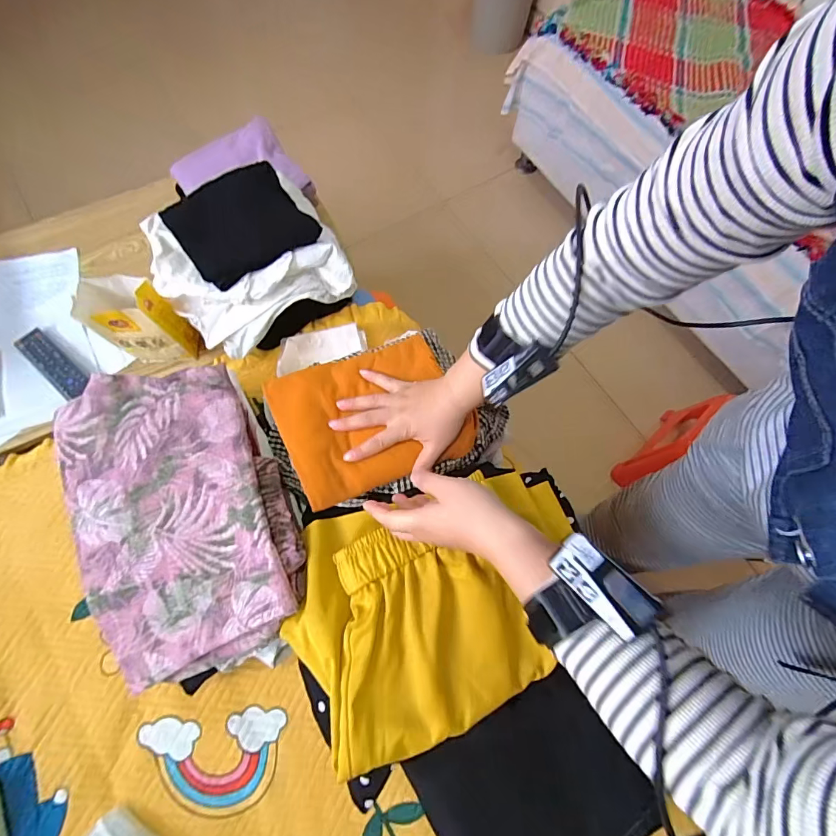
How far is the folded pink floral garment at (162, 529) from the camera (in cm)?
50.1
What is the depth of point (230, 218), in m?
0.660
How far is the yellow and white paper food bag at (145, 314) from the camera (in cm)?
70.1
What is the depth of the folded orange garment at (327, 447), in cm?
52.0
